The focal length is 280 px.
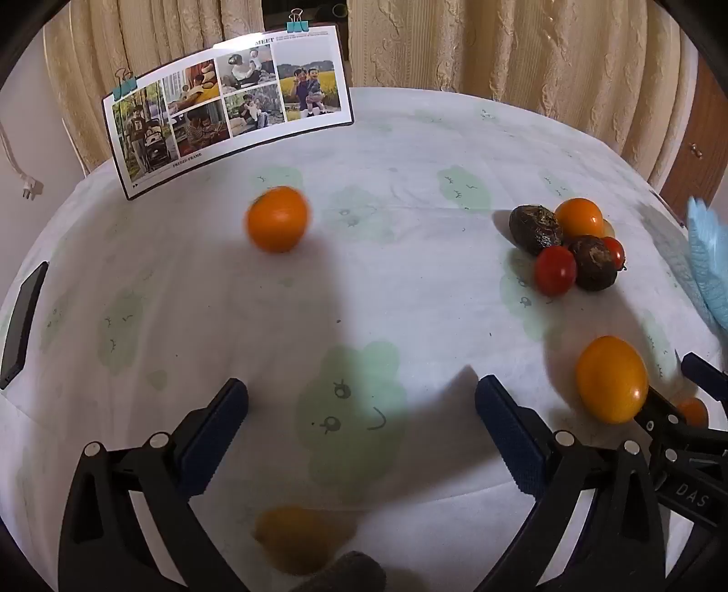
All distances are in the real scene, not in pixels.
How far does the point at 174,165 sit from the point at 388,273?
10.98 inches

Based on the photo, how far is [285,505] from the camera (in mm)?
84

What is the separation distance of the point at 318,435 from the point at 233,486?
0.145 ft

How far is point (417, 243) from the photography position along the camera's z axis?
165 millimetres

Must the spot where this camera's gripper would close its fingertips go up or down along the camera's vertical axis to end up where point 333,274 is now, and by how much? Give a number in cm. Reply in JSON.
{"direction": "up", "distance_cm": 4.9}

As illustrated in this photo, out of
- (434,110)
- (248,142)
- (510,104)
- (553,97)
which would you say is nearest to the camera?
(248,142)

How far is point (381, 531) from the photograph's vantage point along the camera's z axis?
0.257 feet

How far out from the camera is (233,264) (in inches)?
6.24

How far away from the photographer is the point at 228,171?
0.236 metres

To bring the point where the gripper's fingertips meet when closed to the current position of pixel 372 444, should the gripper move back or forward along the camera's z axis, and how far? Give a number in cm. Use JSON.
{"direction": "back", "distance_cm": 3.1}

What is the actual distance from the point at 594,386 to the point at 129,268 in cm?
30.0

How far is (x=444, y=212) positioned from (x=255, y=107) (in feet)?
0.793

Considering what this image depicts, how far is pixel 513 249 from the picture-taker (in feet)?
0.535

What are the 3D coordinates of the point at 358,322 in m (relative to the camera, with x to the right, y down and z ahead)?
(-0.001, 0.010, 0.133)

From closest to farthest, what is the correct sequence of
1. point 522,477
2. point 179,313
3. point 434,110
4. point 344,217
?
point 522,477 < point 179,313 < point 344,217 < point 434,110

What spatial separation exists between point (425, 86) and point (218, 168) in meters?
0.493

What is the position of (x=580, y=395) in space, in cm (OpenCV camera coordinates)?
(11.0, 4.8, 10.3)

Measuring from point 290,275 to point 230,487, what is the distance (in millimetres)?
113

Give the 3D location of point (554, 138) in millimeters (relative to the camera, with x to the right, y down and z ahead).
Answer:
(318, -268, 320)

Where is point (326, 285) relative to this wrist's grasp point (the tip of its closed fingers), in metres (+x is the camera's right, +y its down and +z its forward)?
(-0.019, -0.043, 0.016)

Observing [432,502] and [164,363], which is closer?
[432,502]

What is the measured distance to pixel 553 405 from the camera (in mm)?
103

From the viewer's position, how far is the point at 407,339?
0.127 m

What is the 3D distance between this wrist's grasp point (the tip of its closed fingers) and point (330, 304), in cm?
3.8

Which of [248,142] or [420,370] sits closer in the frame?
[420,370]

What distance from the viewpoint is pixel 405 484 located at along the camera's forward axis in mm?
90

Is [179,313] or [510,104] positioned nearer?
[179,313]
